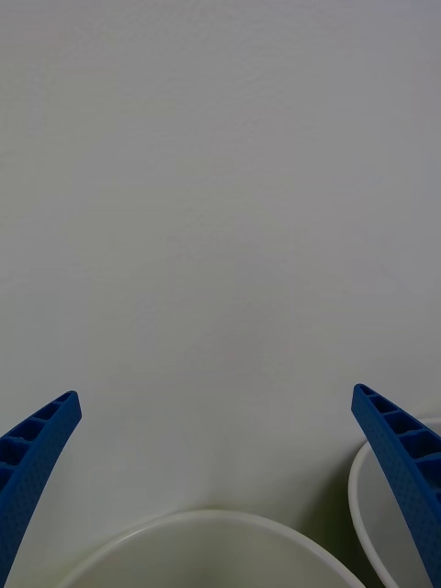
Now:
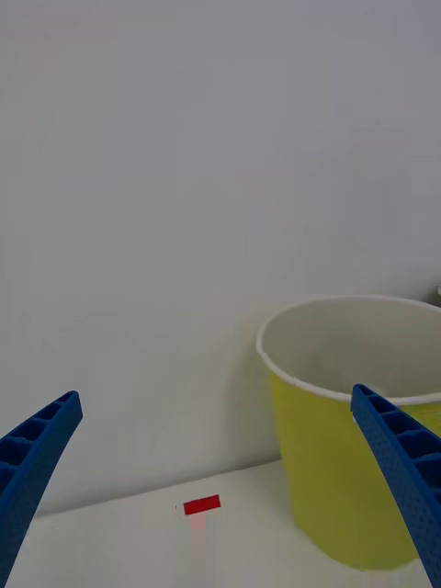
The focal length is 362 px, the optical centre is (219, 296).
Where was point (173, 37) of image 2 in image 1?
out of view
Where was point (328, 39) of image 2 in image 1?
[121, 55]
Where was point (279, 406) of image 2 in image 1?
out of view
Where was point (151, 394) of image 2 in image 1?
out of view
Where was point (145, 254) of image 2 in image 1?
out of view
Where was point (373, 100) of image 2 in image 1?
[228, 184]
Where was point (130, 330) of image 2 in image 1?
out of view
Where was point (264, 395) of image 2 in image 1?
out of view
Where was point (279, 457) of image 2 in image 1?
out of view
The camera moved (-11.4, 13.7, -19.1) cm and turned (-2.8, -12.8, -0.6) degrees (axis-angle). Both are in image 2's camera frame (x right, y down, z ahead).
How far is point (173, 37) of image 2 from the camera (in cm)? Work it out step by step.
Match in image 1: out of view, so can't triangulate
Depth ≈ 32.4 cm
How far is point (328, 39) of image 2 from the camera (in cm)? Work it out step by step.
Match in image 1: (121, 55)
Lens distortion: small
Corrected for the turn = (121, 55) rotated by (2.8, 12.8, 0.6) degrees = (205, 37)
Shift in x = 205 − 328 = -123 px
Pixels from centre = 205 − 219 = -14 px
Depth = (focal length × move right − pixels from centre × move ahead) / shift = (362 × (-11.4) − (-14) × (-19.1)) / (-123) = (-4126.8 − 267.4) / (-123) = -4394.2 / (-123) = 35.7 cm
